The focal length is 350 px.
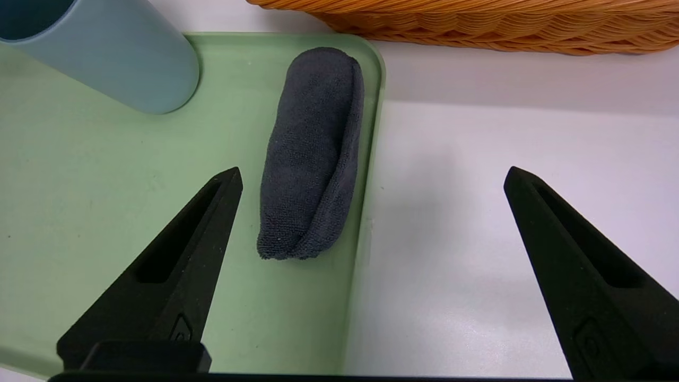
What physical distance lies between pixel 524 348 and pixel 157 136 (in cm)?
29.7

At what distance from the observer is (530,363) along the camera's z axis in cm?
19.7

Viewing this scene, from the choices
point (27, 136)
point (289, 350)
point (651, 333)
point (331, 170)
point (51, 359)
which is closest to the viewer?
point (651, 333)

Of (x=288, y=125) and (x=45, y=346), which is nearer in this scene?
(x=288, y=125)

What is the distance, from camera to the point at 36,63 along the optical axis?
0.32 meters

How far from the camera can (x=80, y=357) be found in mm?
61

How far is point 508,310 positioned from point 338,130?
0.15 m

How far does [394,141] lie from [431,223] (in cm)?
6.2

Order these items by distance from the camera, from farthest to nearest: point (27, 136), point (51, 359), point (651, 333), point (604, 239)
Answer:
point (27, 136) > point (51, 359) > point (604, 239) > point (651, 333)

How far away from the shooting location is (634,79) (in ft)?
0.74

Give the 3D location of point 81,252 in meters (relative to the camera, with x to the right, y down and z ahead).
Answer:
(-0.198, 0.044, 0.261)

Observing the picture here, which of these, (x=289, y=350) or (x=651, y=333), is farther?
(x=289, y=350)

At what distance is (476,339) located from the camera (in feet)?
0.67

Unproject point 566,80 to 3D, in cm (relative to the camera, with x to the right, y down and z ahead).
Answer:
(15.2, -7.7, 23.2)

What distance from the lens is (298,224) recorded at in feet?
0.61

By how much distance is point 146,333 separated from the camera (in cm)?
6.5

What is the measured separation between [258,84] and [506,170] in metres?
0.19

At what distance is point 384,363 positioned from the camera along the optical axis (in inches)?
8.22

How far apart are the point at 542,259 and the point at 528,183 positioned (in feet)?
0.08

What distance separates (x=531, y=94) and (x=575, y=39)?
0.04 metres

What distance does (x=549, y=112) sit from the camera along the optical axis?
0.23m

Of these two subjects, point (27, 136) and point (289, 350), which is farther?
point (27, 136)

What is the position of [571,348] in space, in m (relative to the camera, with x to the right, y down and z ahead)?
(0.058, 0.039, 0.087)
